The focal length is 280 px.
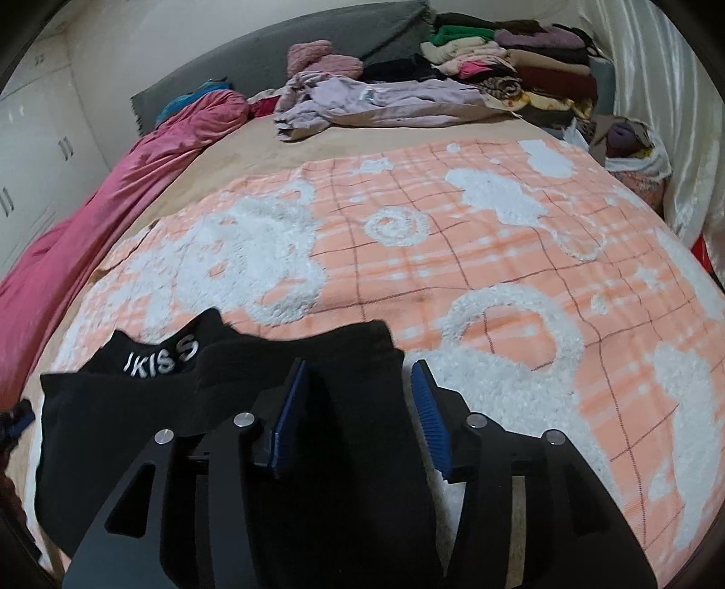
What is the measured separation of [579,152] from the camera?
0.330 metres

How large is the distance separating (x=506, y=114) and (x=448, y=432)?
0.732 meters

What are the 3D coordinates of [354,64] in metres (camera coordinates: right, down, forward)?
(-0.031, -1.181, 1.035)

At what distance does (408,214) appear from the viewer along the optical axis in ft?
0.881

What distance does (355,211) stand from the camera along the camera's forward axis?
289mm

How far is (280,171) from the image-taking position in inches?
16.98

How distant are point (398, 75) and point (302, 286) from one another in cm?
153.6

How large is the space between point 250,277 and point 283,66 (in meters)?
1.703

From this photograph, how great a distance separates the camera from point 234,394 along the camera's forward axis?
14.0cm

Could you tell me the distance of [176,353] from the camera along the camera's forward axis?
177mm

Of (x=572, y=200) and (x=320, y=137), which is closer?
(x=572, y=200)

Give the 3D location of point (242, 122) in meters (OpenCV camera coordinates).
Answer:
(-0.609, -0.904, 1.125)

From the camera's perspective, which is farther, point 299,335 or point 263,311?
point 263,311

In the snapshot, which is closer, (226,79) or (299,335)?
(299,335)

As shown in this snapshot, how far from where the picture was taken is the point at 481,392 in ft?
0.459

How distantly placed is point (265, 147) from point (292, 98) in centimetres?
27.8

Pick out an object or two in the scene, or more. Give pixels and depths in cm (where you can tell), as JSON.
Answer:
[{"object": "lilac garment", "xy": [376, 104]}, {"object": "orange-and-white checked blanket", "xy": [453, 272], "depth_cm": 20.4}, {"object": "pink velvet cover", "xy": [91, 227]}, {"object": "grey headboard", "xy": [272, 59]}, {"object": "black garment", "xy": [113, 408]}]

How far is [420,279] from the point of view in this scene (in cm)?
20.4
